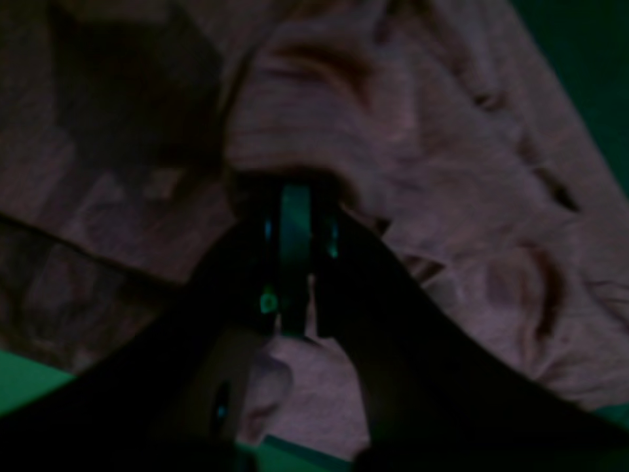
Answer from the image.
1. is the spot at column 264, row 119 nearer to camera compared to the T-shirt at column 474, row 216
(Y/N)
Y
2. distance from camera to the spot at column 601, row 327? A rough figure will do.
~0.19 metres
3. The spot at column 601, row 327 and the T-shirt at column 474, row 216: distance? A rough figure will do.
~0.12 metres
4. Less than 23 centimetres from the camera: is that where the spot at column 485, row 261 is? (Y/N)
Y
